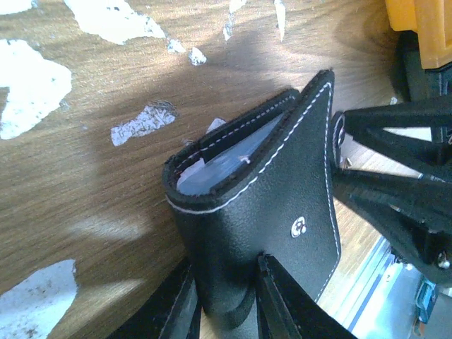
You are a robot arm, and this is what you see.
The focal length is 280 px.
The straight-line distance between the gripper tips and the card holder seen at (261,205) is 3.0 cm.
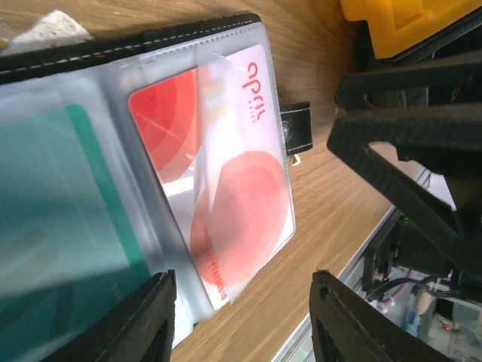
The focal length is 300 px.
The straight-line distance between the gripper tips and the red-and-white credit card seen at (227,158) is 4.4 cm.
